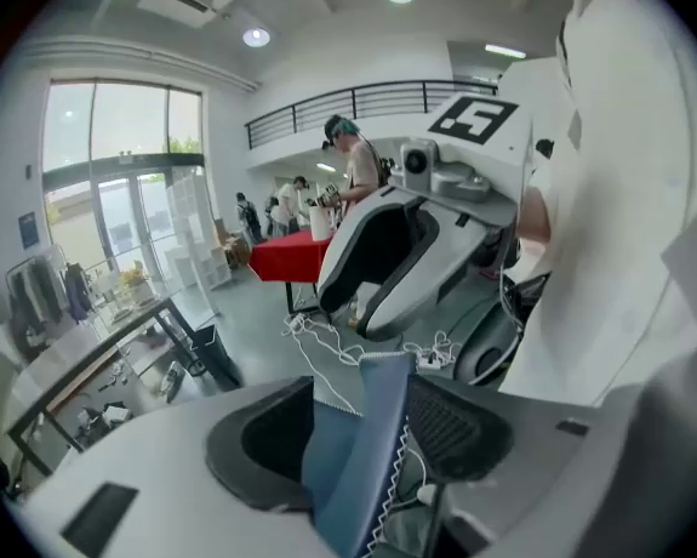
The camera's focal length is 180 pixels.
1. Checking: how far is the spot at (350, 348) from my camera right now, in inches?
53.7in
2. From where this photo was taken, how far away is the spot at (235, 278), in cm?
314.3cm
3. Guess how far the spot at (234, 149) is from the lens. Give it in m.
3.901m
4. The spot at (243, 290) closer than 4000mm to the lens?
yes
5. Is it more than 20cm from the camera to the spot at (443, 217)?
no
